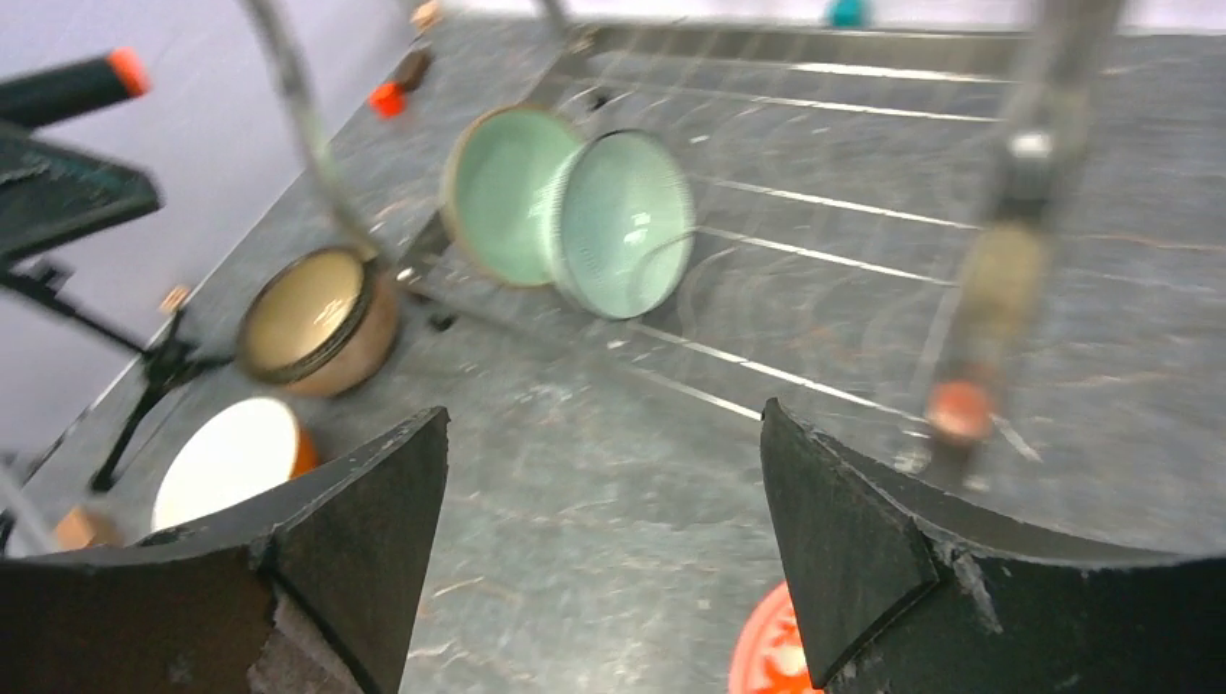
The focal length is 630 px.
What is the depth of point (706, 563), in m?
0.347
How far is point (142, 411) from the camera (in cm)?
55.7
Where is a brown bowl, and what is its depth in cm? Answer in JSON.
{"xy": [321, 321], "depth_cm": 47.1}
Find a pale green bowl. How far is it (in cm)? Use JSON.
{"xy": [512, 148], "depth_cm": 42.0}
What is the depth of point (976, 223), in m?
0.398
